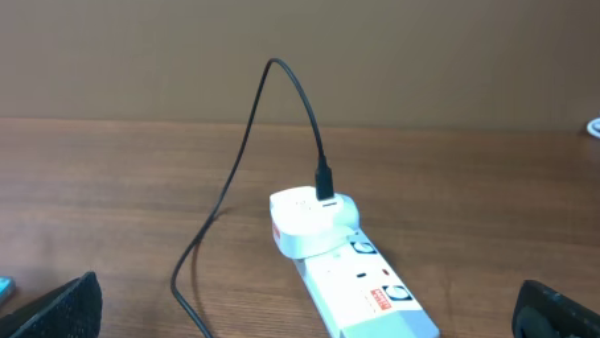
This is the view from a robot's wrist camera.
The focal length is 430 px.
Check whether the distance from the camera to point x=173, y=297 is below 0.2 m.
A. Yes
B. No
B. No
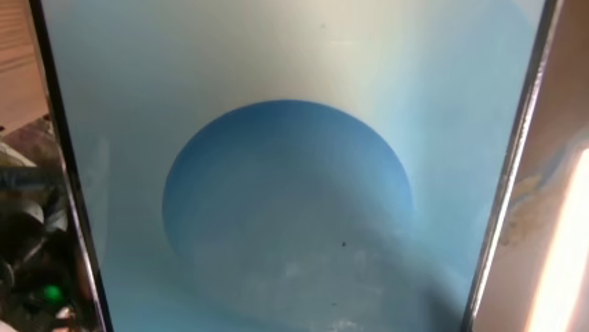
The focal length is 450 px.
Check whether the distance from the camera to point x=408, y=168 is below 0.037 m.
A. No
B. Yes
A. No
